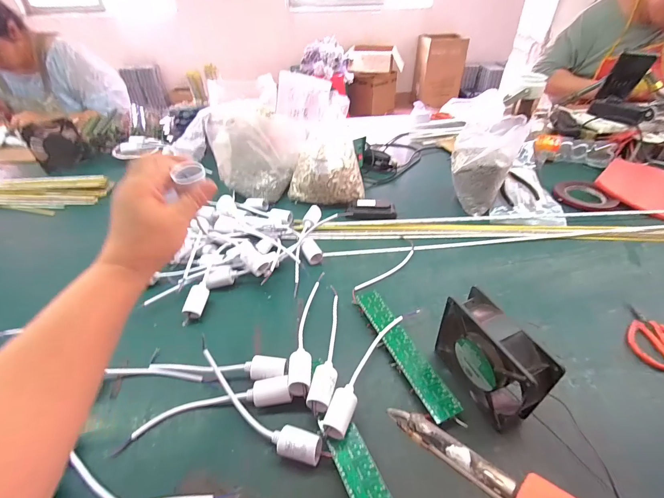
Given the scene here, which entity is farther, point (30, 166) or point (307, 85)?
point (30, 166)

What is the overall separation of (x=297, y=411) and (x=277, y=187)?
490mm

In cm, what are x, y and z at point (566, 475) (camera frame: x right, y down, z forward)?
(23.7, 22.9, 31.9)

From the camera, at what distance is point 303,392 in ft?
1.228

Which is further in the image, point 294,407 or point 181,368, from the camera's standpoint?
point 181,368

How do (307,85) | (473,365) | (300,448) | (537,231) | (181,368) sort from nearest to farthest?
(300,448) → (473,365) → (181,368) → (537,231) → (307,85)

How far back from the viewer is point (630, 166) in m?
0.750

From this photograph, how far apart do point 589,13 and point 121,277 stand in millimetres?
1666

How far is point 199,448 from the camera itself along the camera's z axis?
0.354 meters

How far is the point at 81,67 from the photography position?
1.102 metres

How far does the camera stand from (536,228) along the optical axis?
626 millimetres

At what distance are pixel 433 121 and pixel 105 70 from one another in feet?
3.999

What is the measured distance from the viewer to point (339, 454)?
33.2 centimetres

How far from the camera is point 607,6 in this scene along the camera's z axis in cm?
110.1

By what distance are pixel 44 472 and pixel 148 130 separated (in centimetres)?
100.0

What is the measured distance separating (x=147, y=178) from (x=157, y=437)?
0.293m

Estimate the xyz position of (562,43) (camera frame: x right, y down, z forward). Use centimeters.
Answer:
(87.8, -78.3, 120.5)

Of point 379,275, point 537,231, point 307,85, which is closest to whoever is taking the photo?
point 379,275

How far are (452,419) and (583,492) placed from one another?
0.414 feet

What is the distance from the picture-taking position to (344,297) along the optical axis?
1.680ft

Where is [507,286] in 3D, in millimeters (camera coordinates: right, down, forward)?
(287, 61, 515)

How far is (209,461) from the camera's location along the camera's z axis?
0.345m

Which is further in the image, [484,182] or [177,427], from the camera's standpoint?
[484,182]
